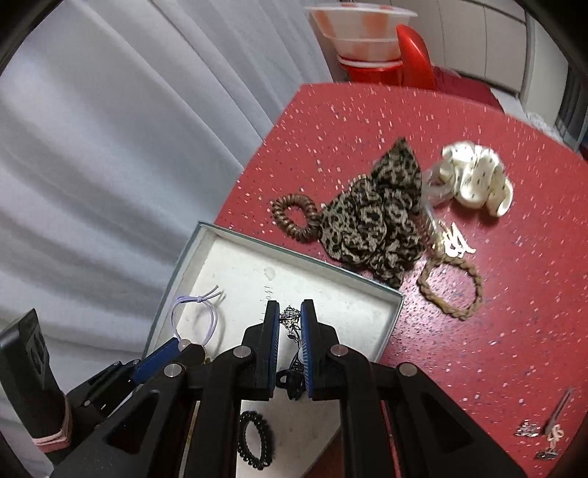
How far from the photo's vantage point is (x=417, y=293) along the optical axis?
15.6cm

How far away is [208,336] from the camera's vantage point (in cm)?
20.5

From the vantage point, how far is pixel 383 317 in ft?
0.520

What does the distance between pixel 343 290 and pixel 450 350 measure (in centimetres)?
10.4

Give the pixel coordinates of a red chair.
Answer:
(415, 55)

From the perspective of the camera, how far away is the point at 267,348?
0.082 metres

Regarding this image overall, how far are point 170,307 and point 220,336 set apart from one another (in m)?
0.070

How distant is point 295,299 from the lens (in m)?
0.191

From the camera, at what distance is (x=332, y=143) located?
24.6 cm

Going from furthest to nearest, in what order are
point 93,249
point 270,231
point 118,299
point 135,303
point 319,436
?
point 135,303, point 118,299, point 93,249, point 270,231, point 319,436

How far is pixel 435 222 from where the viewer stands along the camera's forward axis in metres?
0.143

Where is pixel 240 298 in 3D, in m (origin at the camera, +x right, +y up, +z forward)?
(-0.046, -0.046, 0.213)

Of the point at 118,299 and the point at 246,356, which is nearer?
the point at 246,356

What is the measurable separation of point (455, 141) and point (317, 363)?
27.0 cm

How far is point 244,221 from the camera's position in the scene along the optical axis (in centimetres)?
25.2

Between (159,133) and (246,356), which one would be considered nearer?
(246,356)

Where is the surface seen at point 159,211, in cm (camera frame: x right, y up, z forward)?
(-23.8, 7.3, 36.7)

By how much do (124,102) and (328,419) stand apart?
0.503 m

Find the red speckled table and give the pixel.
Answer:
(480, 315)
